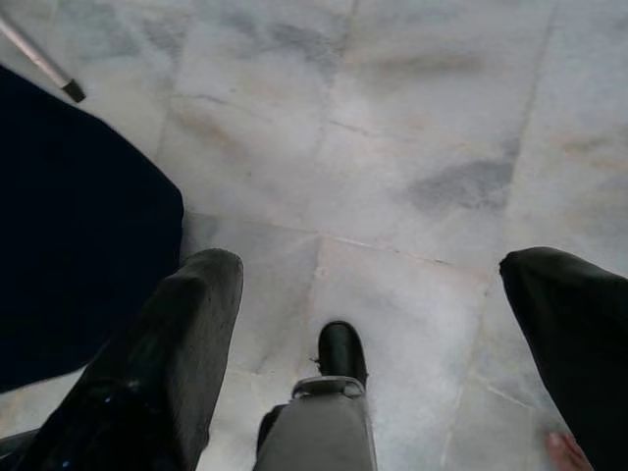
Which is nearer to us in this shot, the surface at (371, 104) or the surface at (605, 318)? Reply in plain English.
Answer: Comparing the surface at (371, 104) with the surface at (605, 318), the nearer to the camera is the surface at (605, 318).
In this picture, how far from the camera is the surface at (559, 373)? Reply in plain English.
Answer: Judging by eye, the surface at (559, 373) is 8.1 centimetres from the camera.
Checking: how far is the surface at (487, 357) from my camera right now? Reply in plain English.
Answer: The image puts the surface at (487, 357) at a depth of 61.6 centimetres.
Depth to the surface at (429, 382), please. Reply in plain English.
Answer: The surface at (429, 382) lies at roughly 62.0 centimetres from the camera.
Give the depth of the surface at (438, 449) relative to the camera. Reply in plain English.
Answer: Along the camera's viewing axis, the surface at (438, 449) is 61.3 centimetres out.
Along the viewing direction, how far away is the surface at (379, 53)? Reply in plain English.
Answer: From the lens, the surface at (379, 53) is about 67.0 centimetres away.
